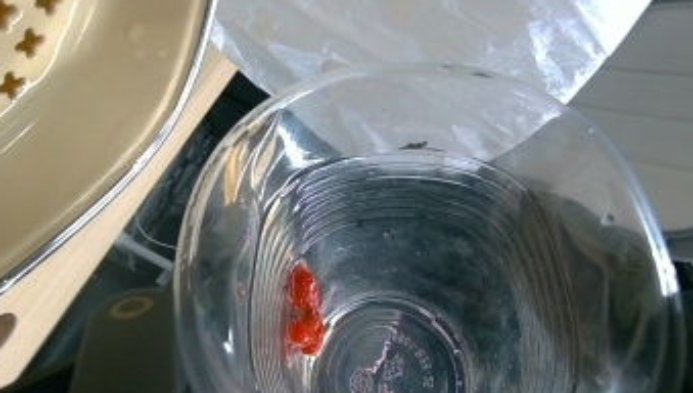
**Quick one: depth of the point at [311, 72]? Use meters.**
0.212 m.

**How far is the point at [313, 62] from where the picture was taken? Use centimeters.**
20.4 cm.

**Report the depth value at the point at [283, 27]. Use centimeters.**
19.2 cm.

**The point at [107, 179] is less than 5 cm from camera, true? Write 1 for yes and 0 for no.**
0

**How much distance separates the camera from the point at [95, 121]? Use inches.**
4.7 in.

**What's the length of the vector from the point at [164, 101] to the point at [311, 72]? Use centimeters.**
9.8 cm.

